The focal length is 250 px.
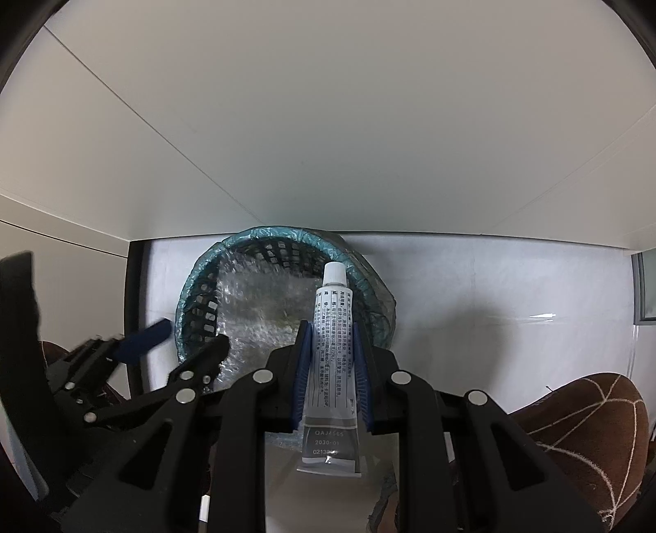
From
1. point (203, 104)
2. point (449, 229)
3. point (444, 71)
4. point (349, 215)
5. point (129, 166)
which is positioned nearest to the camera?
point (444, 71)

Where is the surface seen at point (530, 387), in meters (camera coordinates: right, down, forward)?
(0.502, 0.307, 0.448)

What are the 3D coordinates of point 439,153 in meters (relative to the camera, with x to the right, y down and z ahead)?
(0.089, -0.097, 0.186)

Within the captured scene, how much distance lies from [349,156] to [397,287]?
364mm

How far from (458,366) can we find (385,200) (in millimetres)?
413

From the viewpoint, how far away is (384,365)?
85 millimetres

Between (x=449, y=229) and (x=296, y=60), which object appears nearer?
(x=296, y=60)

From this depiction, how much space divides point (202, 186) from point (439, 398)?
0.299 metres

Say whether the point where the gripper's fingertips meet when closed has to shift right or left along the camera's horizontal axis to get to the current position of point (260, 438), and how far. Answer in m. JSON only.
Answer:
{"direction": "left", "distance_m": 0.021}

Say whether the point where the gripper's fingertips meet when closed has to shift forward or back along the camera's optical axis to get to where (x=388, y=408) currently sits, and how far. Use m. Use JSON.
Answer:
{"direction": "back", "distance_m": 0.063}

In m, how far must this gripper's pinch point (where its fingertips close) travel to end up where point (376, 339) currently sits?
0.148

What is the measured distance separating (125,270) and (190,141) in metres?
0.546

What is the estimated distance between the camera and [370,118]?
6.00 inches

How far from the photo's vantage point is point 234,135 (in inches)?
6.68

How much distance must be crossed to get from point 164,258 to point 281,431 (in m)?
0.713

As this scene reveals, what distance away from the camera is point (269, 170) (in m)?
0.231

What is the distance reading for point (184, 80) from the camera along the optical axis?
0.102 meters

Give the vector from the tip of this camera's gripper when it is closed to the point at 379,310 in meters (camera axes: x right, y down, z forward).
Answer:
(0.048, 0.010, 0.138)

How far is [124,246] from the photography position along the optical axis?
0.488 meters

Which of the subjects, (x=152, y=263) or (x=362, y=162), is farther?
(x=152, y=263)

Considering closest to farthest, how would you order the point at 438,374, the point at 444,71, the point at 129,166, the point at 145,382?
the point at 444,71 < the point at 129,166 < the point at 438,374 < the point at 145,382

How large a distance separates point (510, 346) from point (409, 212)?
0.428 m

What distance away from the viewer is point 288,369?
8.4 cm

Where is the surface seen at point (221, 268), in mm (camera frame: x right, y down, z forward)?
(-158, 1, 330)

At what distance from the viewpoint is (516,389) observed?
454 mm

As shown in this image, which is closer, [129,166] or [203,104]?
[203,104]

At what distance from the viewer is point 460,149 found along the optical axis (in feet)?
0.574
